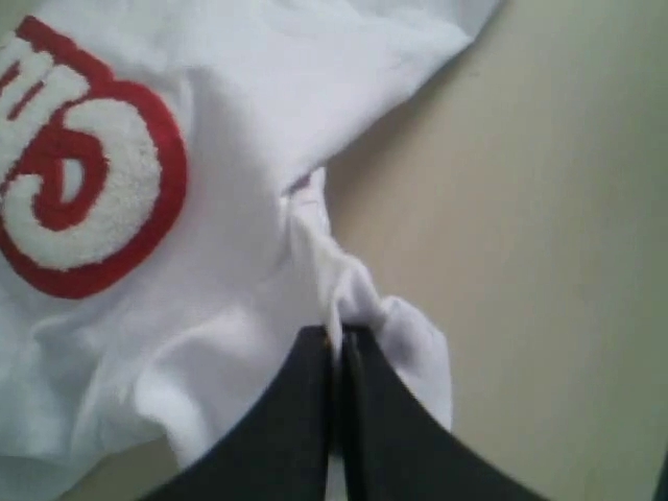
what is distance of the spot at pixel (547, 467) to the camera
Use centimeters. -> It's about 27.9cm away.
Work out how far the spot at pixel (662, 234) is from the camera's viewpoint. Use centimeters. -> About 31.3cm from the camera.
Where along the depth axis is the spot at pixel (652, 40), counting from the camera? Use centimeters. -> The spot at pixel (652, 40) sits about 33.1cm away.
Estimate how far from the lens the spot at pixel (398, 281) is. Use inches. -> Looks like 11.3in.
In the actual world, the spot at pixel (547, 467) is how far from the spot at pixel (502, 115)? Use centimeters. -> The distance is about 20.0cm.
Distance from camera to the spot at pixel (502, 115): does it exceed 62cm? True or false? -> False
